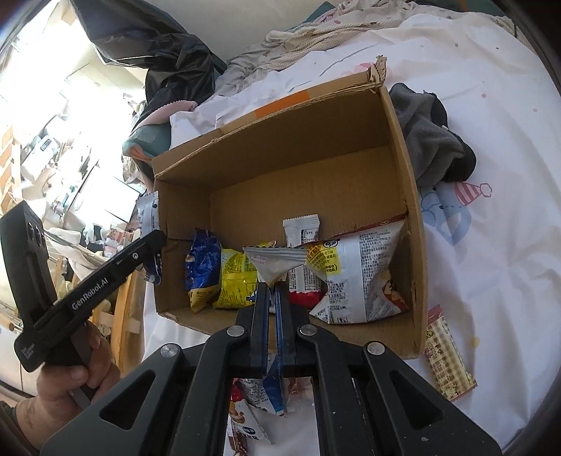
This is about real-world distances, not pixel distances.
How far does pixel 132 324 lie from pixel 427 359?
1699mm

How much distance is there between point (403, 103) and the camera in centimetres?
19.4

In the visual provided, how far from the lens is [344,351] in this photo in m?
0.070

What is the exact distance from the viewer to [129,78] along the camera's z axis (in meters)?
2.190

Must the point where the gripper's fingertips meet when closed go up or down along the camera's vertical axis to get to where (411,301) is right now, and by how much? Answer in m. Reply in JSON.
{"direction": "down", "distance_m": 0.025}

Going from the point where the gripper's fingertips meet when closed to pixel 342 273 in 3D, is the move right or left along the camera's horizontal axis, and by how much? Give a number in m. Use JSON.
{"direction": "right", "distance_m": 0.054}

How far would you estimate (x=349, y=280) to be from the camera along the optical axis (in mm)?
158

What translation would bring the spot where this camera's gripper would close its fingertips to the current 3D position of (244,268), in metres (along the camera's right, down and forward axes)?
(-0.031, 0.002, 0.107)

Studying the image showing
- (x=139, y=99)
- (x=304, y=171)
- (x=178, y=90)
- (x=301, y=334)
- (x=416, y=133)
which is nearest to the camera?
(x=301, y=334)

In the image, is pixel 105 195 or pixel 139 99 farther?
pixel 139 99

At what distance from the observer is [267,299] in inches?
4.14

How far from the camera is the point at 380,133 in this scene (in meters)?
0.175

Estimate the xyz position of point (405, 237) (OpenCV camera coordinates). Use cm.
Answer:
(11.0, 0.3, 15.4)

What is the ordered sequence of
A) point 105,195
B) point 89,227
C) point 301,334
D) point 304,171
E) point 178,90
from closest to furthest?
point 301,334
point 304,171
point 178,90
point 89,227
point 105,195

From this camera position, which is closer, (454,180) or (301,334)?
(301,334)

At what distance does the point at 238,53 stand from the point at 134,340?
7.186 ft

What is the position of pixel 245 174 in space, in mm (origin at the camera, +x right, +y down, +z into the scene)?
(-35, -78, 277)

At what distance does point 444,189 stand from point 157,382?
11.70 inches

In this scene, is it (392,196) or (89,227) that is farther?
(89,227)

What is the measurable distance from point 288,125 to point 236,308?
215 mm

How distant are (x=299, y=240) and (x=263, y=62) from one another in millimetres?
1008

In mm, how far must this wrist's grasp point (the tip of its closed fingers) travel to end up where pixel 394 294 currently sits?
126

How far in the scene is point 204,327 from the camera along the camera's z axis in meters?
0.200

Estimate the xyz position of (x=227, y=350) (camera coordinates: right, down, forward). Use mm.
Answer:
(-16, 41, 67)

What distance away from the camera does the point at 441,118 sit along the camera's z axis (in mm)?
185

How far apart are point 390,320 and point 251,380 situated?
14.2 cm

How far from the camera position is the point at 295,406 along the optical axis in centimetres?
17.6
